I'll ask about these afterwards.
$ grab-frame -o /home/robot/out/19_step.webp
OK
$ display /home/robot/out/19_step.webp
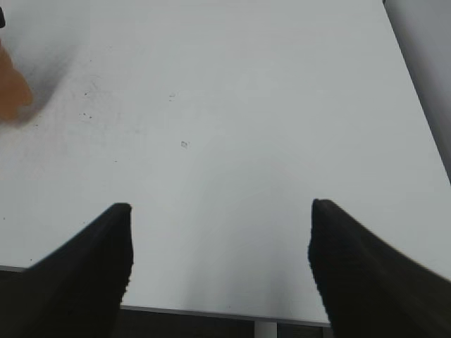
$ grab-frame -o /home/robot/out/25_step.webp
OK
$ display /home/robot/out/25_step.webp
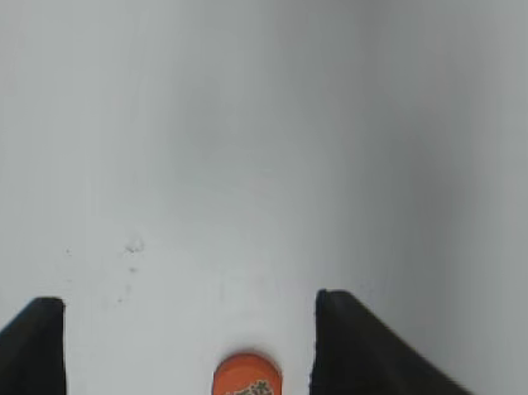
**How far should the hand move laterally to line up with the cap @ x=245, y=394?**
24 mm right.

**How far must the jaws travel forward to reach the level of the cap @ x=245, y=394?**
100 mm.

